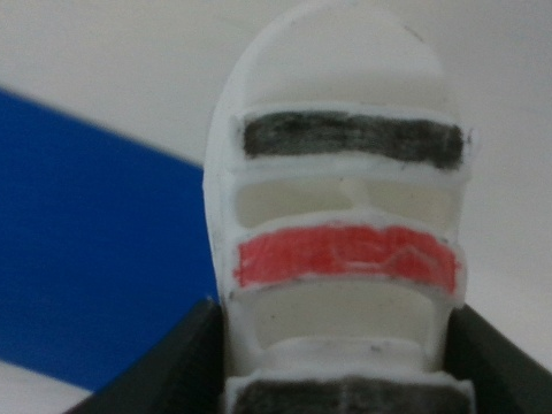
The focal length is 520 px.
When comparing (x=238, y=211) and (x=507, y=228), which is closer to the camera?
(x=238, y=211)

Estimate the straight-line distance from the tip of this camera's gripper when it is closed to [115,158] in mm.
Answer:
129

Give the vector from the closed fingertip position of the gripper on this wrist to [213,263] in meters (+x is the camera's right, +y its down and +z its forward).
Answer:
(-0.036, -0.010, 0.093)

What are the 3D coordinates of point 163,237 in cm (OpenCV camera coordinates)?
(-4.5, 1.2, 21.0)

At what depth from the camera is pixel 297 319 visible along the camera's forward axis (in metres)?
0.09

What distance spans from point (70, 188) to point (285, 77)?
13.8cm

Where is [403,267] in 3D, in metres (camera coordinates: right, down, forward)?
(0.022, 0.010, 0.090)

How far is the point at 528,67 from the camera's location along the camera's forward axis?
0.22m

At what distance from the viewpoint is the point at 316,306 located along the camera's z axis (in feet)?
0.29

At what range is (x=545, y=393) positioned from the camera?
0.255 feet

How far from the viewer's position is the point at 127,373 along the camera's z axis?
0.09m

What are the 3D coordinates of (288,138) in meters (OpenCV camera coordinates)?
(0.002, -0.012, 0.093)

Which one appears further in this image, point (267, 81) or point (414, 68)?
point (414, 68)

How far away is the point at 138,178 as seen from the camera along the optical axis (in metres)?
0.21

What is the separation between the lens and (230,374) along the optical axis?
0.340 feet

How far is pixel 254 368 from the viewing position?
0.297 ft

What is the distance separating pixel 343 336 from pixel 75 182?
15.2cm

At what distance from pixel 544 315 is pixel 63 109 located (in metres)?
0.21

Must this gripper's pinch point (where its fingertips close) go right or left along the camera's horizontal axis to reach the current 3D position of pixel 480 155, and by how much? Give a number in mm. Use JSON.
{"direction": "right", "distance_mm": 76}

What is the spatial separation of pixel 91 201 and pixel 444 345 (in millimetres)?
151

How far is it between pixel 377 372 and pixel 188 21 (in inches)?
6.54

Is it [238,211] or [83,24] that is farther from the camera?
[83,24]

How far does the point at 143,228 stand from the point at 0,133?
0.214ft

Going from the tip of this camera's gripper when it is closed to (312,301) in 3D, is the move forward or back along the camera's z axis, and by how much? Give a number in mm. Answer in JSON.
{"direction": "back", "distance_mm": 29}

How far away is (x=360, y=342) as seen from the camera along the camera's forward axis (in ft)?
0.28
